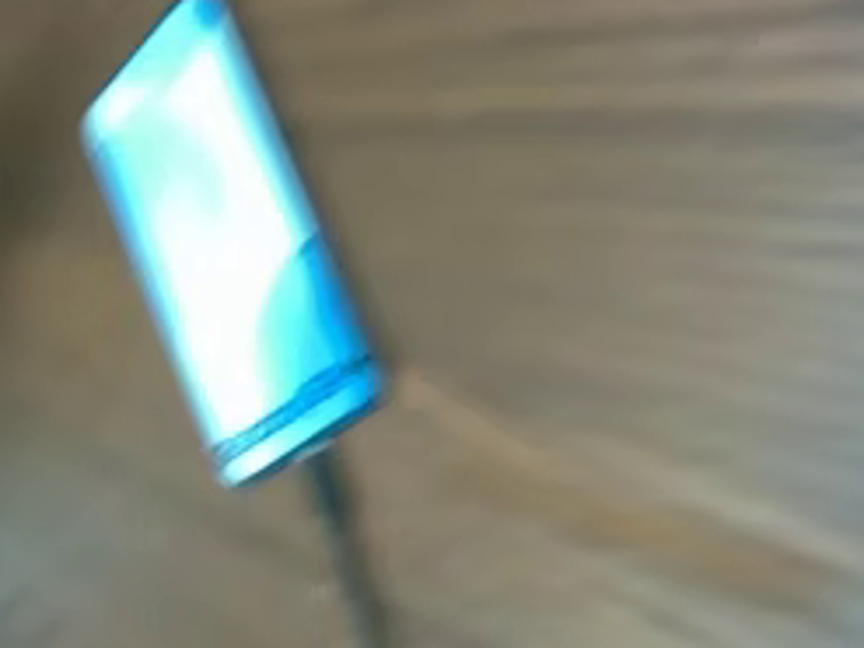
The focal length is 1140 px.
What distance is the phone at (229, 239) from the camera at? 0.383 meters
